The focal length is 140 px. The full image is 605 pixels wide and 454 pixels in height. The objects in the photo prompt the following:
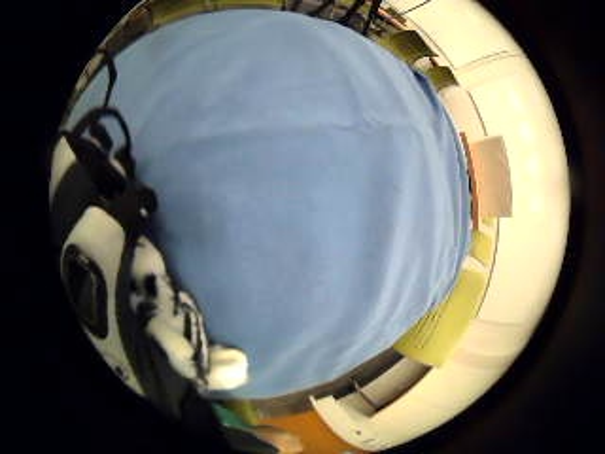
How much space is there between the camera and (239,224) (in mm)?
62

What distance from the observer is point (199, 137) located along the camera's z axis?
1.89 inches

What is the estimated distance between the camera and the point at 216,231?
0.058 meters

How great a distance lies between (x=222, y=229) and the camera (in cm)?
5.9

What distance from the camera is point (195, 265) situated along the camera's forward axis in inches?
2.06
